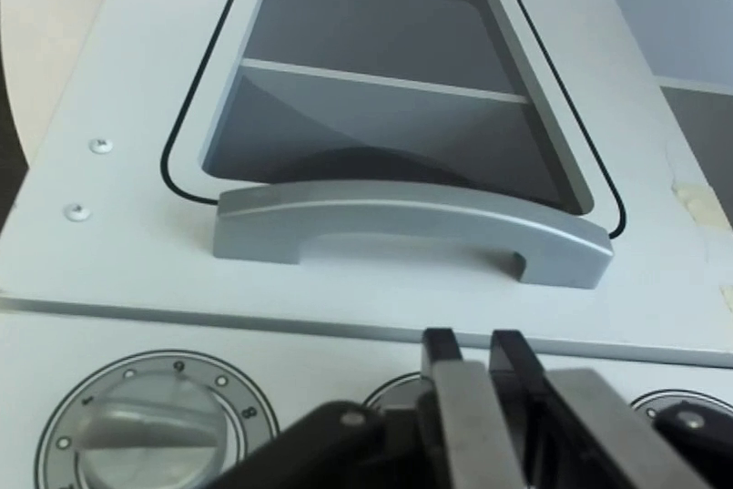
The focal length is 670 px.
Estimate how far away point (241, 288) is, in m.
0.196
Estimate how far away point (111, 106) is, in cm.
23.9
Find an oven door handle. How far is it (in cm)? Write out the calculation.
Position in the image: (270, 215)
Edge pixels: (217, 212), (610, 244)
Span in the image = √((610 − 217)² + (244 − 212)²) = 394 px
Real span ≈ 12.0 cm
Distance from the camera = focal length × real span / span in the image = 670 × 12.0 / 394 = 20.4 cm
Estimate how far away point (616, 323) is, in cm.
21.1
